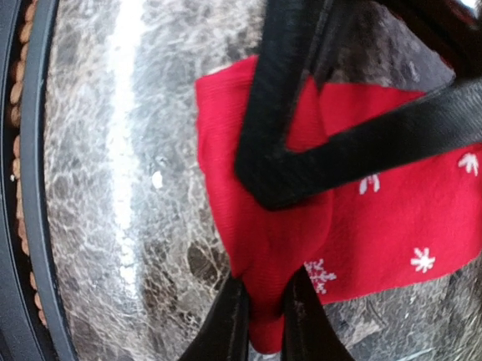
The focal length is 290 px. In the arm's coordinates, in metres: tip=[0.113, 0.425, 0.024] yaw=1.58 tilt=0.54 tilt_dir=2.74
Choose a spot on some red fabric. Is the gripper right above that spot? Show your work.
Red fabric: at (368, 236)
Where the gripper would land: (262, 271)
Error right in the picture ~ 0.042 m
Error up in the picture ~ 0.004 m
Picture right, in the arm's axes = (cos(yaw), sin(yaw)) = (cos(1.58), sin(1.58)) = (-0.009, 1.000)
Picture up, in the arm's axes = (-sin(yaw), cos(yaw)) = (-1.000, -0.009)
Move = error right * picture right + error up * picture up = 0.042 * (-0.009, 1.000) + 0.004 * (-1.000, -0.009) = (-0.004, 0.042) m
New position = tip + move = (0.113, 0.425) + (-0.004, 0.042) = (0.109, 0.467) m
Distance to move = sqrt((-0.004)**2 + 0.042**2) = 0.042 m
Lined up (within 0.02 m)? 0.042 >= 0.02, so no
